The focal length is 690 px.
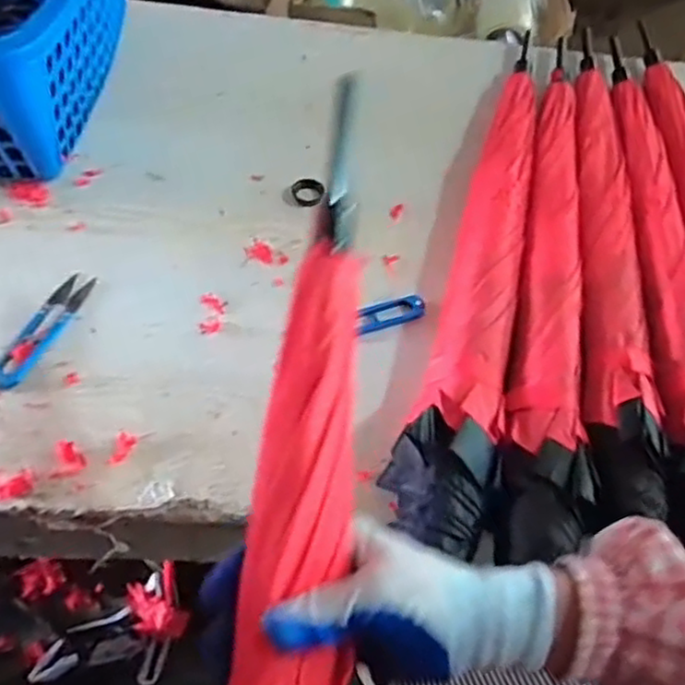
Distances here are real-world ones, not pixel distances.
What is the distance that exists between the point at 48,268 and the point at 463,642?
0.460 meters

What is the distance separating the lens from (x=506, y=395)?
513mm

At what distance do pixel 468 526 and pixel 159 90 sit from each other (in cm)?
55.4

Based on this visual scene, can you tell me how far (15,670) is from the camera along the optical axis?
1073 mm

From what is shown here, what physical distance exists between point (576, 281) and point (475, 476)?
0.676 ft

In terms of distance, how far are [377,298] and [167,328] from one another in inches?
7.01

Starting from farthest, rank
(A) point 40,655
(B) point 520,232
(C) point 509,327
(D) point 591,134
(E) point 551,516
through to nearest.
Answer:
1. (A) point 40,655
2. (D) point 591,134
3. (B) point 520,232
4. (C) point 509,327
5. (E) point 551,516

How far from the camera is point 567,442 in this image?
1.544 ft

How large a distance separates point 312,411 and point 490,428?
182 mm

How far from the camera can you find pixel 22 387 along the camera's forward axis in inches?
21.53

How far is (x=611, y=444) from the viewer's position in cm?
48.0

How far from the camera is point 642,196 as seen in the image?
622 mm

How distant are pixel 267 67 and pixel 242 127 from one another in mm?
99

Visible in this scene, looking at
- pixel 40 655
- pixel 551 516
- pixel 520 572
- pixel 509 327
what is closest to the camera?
pixel 520 572

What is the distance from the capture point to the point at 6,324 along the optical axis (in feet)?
1.888

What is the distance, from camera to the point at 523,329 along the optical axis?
537 millimetres

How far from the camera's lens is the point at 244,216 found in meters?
0.653

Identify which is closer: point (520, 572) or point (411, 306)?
point (520, 572)

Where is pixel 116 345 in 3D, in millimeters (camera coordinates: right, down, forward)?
(-175, 2, 571)

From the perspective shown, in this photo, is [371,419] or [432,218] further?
[432,218]

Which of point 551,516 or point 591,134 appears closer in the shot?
point 551,516

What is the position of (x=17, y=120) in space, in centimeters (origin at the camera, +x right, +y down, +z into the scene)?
(-25.2, -17.5, 58.0)

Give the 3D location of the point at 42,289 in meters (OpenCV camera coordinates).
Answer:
(-0.240, -0.042, 0.595)
